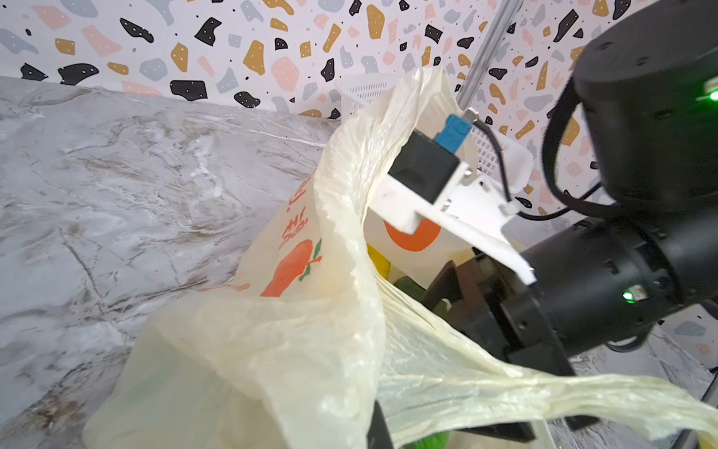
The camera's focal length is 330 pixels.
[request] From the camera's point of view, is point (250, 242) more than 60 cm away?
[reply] No.
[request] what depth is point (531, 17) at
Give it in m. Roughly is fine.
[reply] 0.77 m.
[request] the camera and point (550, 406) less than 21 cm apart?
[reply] Yes.
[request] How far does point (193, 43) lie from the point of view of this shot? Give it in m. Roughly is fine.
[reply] 0.55 m.
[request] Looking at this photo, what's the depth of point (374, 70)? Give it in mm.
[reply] 743 mm.
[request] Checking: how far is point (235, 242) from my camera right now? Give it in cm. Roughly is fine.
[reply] 37 cm.
